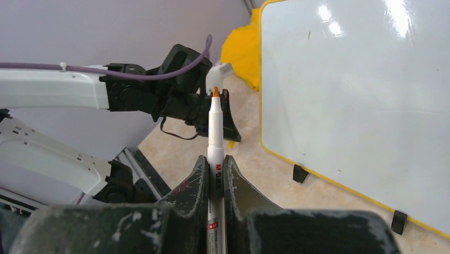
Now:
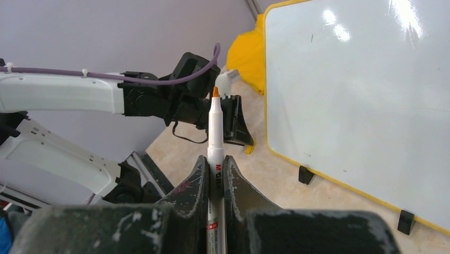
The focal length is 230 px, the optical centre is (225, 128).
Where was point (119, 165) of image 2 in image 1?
[110, 163]
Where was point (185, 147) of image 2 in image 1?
[178, 144]
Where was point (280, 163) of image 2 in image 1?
[275, 161]
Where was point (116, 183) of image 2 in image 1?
[106, 182]
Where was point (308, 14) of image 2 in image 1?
[305, 10]
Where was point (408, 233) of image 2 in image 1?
[401, 232]
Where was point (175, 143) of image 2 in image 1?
[168, 140]
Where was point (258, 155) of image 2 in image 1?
[252, 153]
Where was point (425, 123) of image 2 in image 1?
[421, 124]
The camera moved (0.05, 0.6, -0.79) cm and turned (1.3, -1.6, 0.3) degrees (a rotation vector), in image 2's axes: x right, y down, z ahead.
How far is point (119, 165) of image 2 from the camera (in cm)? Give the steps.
Match in image 1: (110, 163)
Lens distortion: small
With the camera's turn undone = (110, 163) rotated by (-1.3, 1.6, -0.3) degrees = (118, 168)
Shift in y = 168 - 165 = 3 px, too small to triangulate
Depth by eye ≈ 50.7 cm
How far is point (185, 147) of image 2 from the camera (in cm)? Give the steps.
Match in image 1: (178, 144)
Lens distortion: small
With the camera's turn undone = (178, 144) rotated by (-1.3, 1.6, -0.3) degrees = (185, 149)
Shift in y = 149 - 147 = 2 px, too small to triangulate
Depth by eye ≈ 68.8 cm
